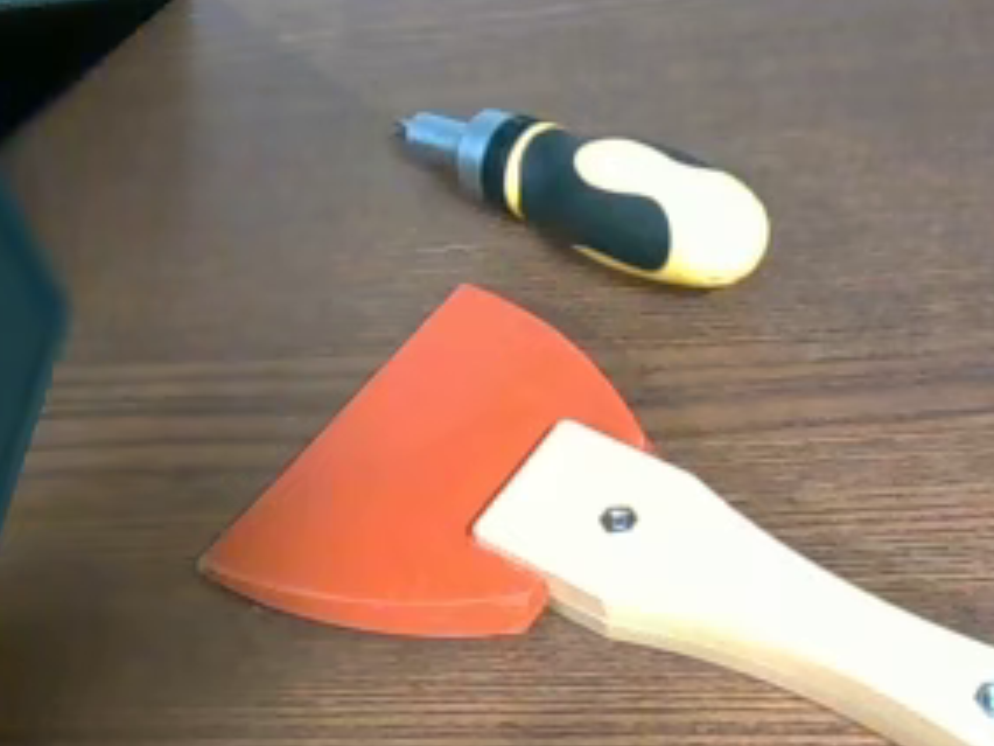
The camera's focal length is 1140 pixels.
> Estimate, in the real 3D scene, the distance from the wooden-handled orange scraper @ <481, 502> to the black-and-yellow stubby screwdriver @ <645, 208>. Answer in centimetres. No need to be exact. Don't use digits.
eight centimetres
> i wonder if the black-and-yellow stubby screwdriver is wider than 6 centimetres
no
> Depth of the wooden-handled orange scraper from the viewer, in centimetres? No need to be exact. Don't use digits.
twenty-four centimetres
